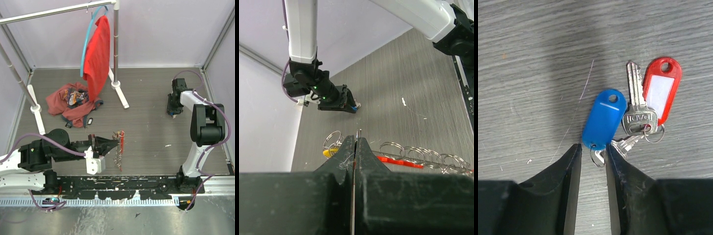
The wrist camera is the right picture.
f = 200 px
I'm curious how wide the blue plastic tag at pixel (x=603, y=119) is. Measure in millimeters. Answer in JSON.
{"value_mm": 22}
